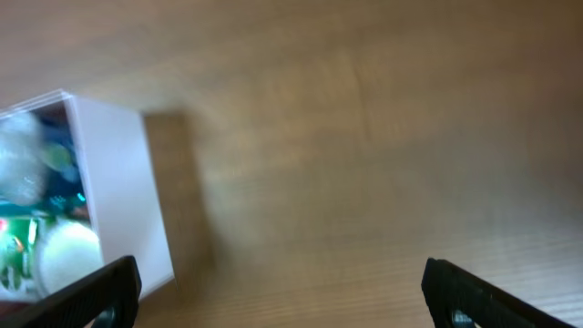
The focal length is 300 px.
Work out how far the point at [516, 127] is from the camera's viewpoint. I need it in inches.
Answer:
Roughly 10.6 in from the viewpoint.
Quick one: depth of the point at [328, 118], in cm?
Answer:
Estimated at 30.2 cm.
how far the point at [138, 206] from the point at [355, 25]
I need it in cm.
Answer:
Estimated: 28.5 cm.
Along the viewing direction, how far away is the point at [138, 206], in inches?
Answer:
The camera is 11.6 in from the point at [138, 206].
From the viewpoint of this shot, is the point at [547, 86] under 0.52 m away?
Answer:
Yep
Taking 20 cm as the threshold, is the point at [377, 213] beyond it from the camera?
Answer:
Yep
